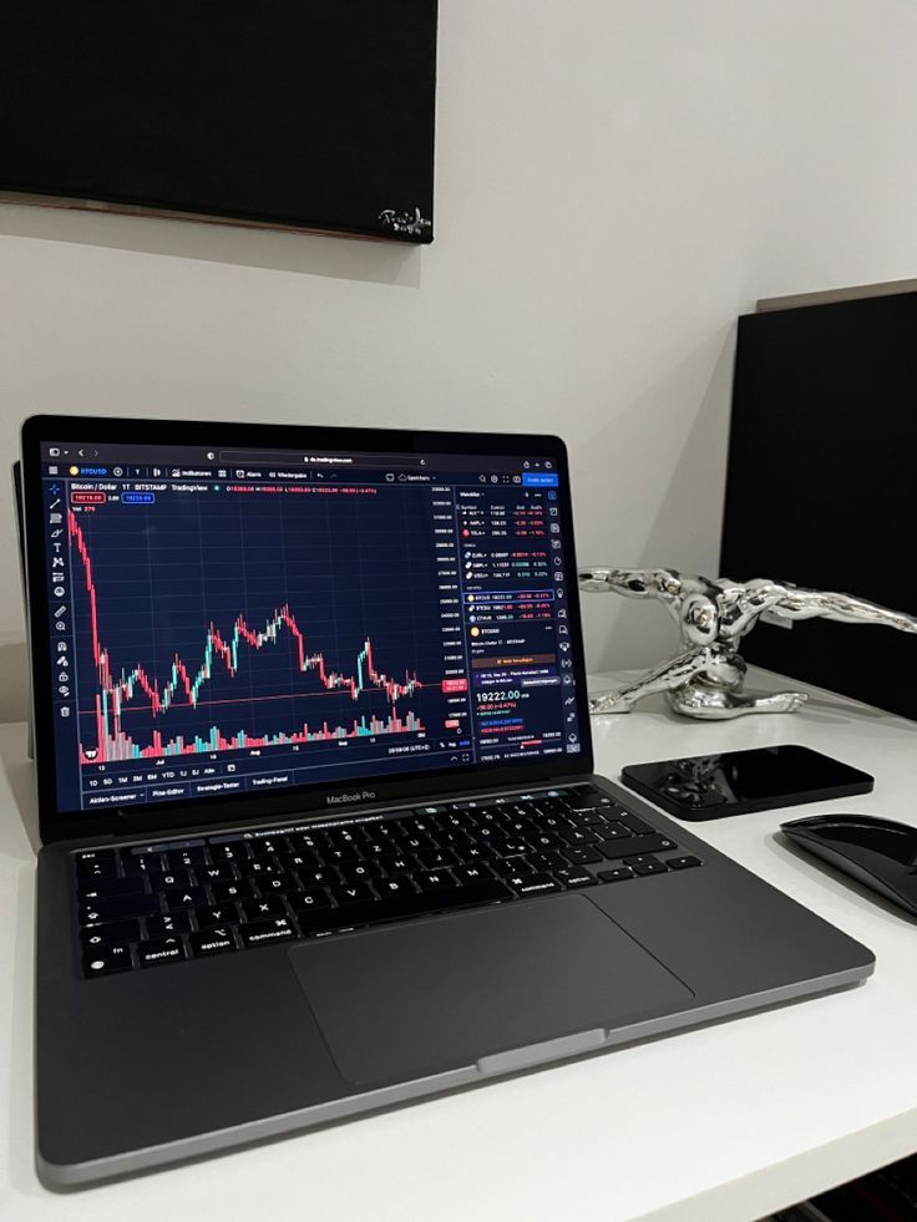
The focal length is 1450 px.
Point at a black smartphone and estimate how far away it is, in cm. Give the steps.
Location: (745, 781)
Endpoints: (628, 786), (870, 776)
Size in pixels = sqrt((870 - 628)^2 + (786 - 776)^2) = 242 px
Actual size ≈ 12.5 cm
Distance from the camera = focal length * actual size / size in pixels = 1450 * 12.5 / 242 = 74.9 cm
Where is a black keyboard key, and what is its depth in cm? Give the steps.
Location: (403, 907)
Endpoints: (300, 924), (507, 890)
Size in pixels = sqrt((507 - 300)^2 + (924 - 890)^2) = 210 px
Actual size ≈ 8.6 cm
Distance from the camera = focal length * actual size / size in pixels = 1450 * 8.6 / 210 = 59.4 cm
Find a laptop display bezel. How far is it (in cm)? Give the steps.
Location: (290, 795)
Endpoints: (31, 620), (579, 630)
Size in pixels = sqrt((579 - 31)^2 + (630 - 620)^2) = 548 px
Actual size ≈ 25.5 cm
Distance from the camera = focal length * actual size / size in pixels = 1450 * 25.5 / 548 = 67.5 cm
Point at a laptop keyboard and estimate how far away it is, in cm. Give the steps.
Location: (353, 875)
Endpoints: (79, 914), (697, 860)
Size in pixels = sqrt((697 - 79)^2 + (914 - 860)^2) = 620 px
Actual size ≈ 26.5 cm
Distance from the camera = focal length * actual size / size in pixels = 1450 * 26.5 / 620 = 62.0 cm
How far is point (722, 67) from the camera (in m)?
0.931
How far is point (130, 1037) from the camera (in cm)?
51.2
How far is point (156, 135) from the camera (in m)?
0.753
